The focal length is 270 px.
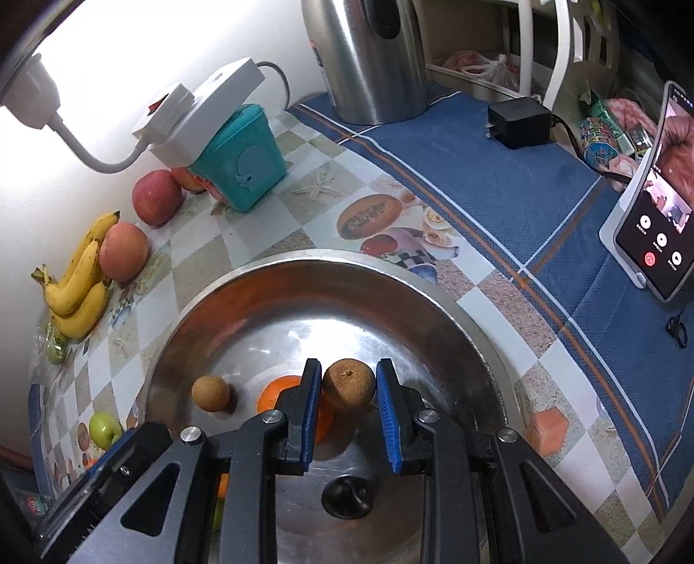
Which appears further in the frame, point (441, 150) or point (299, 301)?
point (441, 150)

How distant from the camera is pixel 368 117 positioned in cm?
25.5

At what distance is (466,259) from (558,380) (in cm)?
10.0

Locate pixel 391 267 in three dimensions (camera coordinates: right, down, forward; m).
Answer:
(0.024, -0.016, 0.137)

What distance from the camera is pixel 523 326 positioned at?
0.442ft

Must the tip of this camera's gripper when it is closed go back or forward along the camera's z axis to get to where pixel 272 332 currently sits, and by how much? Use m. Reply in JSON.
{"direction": "forward", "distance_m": 0.044}

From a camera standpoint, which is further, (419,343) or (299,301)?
(299,301)

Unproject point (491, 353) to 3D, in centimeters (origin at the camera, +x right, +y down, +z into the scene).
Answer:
(6.6, 2.5, 10.6)

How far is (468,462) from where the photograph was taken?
5.6cm

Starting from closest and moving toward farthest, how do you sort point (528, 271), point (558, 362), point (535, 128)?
point (558, 362), point (528, 271), point (535, 128)

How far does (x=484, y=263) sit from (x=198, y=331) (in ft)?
0.659

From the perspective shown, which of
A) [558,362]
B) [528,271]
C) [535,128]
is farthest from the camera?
[535,128]

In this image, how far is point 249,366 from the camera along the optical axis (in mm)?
169

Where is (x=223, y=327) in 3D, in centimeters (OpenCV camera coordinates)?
(-8.6, 2.0, 17.2)

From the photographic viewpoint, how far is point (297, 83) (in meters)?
0.317

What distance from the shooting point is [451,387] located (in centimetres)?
12.7

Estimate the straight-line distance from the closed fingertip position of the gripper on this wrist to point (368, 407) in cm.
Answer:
3.0

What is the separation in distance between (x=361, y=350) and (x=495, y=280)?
97 mm

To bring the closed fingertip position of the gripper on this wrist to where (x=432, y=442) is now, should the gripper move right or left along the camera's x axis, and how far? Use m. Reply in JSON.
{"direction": "right", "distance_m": 0.025}

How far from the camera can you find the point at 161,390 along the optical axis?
0.151 meters

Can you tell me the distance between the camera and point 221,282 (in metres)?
0.163

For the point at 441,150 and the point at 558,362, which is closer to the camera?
the point at 558,362

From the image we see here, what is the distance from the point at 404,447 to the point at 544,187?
0.237 m

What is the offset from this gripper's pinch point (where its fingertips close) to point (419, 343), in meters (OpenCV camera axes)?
(0.039, -0.012, 0.010)

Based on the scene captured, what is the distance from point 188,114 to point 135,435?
0.212m

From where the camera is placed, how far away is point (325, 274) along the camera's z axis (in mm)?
154

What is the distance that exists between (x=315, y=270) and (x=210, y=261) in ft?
0.422
